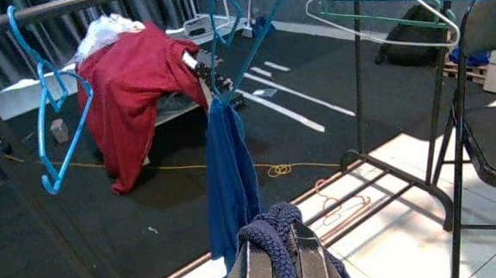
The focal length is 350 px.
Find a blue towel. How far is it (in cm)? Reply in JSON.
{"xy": [231, 184], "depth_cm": 73.5}
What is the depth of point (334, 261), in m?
0.12
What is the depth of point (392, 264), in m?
1.12
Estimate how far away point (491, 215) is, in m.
1.22
